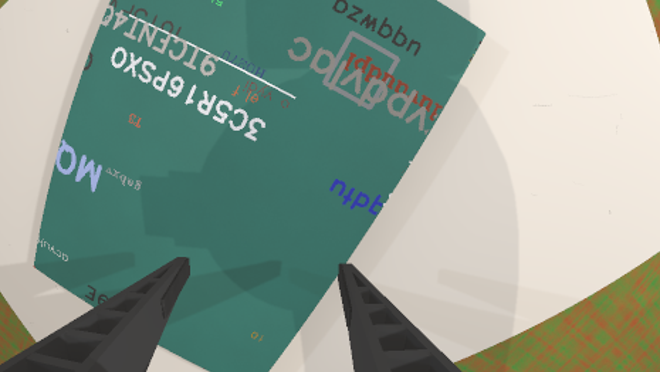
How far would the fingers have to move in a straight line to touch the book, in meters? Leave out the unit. 0.048
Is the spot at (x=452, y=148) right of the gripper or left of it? right
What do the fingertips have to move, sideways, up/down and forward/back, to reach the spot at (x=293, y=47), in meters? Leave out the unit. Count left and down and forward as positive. [-0.010, -0.072, 0.016]
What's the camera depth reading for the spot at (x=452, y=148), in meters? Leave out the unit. 0.144
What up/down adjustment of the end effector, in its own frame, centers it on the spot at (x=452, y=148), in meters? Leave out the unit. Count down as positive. -0.037
